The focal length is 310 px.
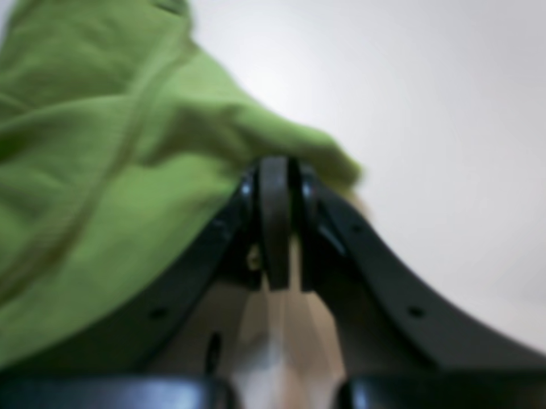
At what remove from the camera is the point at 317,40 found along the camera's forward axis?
169 mm

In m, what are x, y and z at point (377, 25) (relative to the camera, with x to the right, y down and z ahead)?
(0.057, -0.097, 0.166)

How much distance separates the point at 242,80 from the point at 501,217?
14.5 centimetres

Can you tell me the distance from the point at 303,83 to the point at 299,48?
0.072 ft

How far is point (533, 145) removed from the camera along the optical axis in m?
0.142

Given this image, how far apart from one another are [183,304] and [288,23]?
16.7 cm

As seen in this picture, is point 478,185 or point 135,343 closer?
point 135,343

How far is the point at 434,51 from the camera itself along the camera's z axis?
6.25 inches

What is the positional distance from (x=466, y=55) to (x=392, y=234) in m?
0.103

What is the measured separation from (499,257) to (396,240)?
4.5cm

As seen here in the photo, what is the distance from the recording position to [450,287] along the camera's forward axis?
133 millimetres

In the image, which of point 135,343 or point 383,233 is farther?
point 383,233

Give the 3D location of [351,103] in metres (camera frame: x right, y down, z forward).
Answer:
(0.040, -0.052, 0.158)

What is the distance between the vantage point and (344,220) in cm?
8.4

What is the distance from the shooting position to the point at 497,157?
0.143m

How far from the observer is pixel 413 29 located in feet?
0.535

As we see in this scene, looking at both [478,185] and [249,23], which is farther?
[249,23]

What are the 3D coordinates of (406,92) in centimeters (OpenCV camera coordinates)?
(6.8, -5.7, 15.6)

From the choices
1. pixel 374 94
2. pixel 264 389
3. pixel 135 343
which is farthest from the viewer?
pixel 374 94

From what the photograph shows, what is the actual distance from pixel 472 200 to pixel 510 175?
0.87 inches

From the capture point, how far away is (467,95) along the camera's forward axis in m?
0.151

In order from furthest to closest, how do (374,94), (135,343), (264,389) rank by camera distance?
(374,94), (264,389), (135,343)

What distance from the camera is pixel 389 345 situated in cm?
5.7
